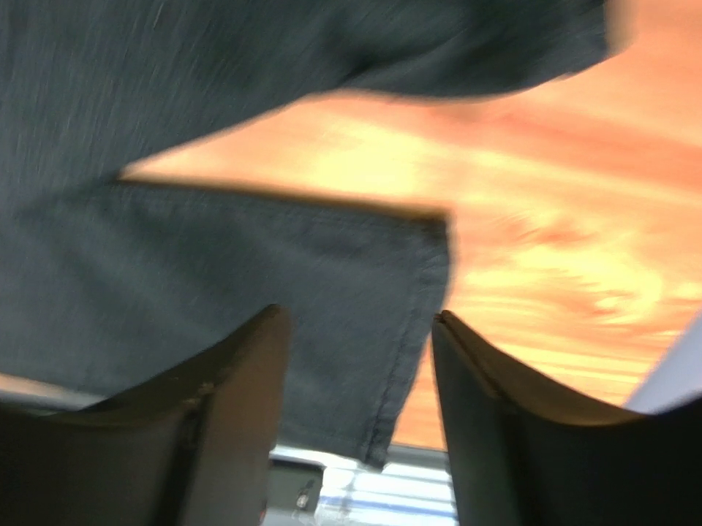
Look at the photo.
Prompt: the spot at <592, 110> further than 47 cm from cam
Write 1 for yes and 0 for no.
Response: 0

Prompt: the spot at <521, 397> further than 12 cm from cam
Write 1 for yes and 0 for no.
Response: 0

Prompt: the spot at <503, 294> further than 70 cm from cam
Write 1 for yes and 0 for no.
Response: 0

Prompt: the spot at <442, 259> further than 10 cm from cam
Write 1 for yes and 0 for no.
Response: 1

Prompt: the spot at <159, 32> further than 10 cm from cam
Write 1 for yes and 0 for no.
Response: 1

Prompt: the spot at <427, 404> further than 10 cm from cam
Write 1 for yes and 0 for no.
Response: 1

